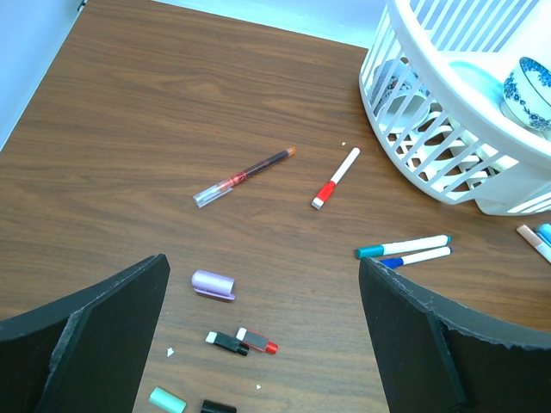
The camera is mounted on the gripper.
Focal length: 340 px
what is distance of the spot at (351, 233) to the camera
In millimetres, please. No need to be exact. Don't use digits.
=> Three hundred ninety-five millimetres
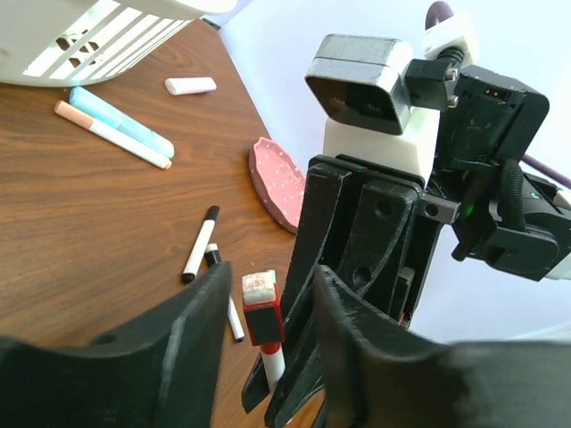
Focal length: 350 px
what is distance of the spot at (480, 189) to the camera
In millimetres, please. No need to be exact. Don't use digits.
=> Two hundred thirty-four millimetres
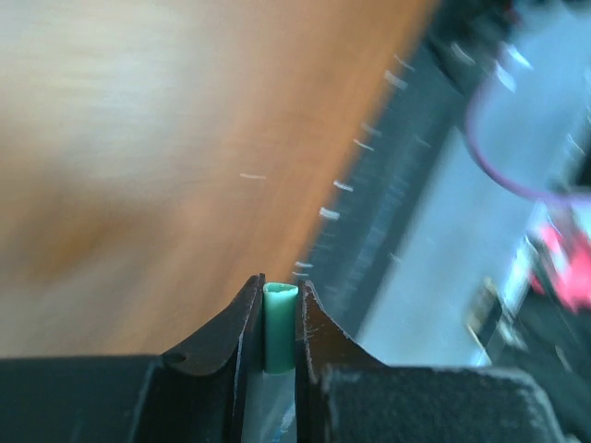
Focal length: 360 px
what is distance of the spot at (489, 401) to the camera
In millimetres, please. No need to be exact. Don't use digits.
=> Thirty-one millimetres
